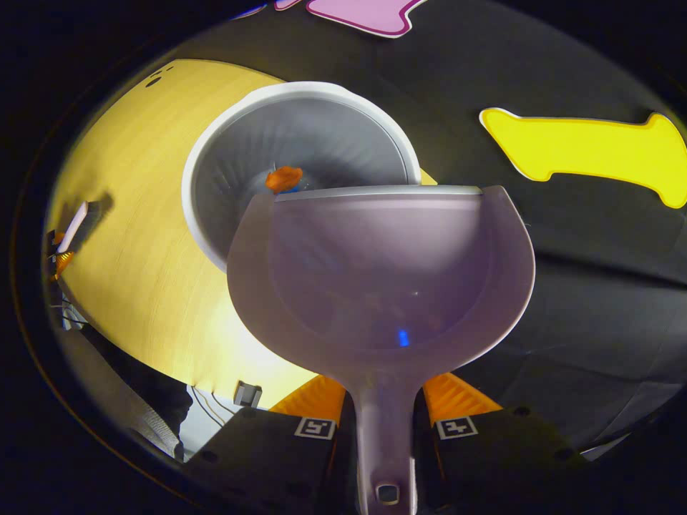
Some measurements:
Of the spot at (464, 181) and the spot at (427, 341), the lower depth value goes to the spot at (427, 341).
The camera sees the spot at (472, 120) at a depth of 22.7 centimeters.
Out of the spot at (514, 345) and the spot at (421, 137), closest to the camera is the spot at (421, 137).
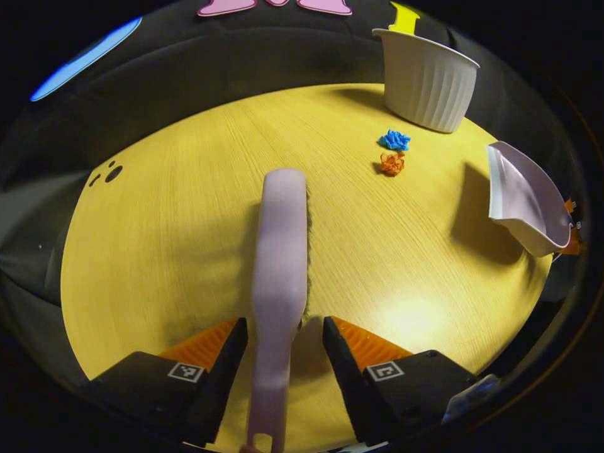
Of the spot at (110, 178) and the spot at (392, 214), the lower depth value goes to the spot at (392, 214).
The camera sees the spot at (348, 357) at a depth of 8.3 centimeters.
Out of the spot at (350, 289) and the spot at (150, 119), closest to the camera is the spot at (350, 289).
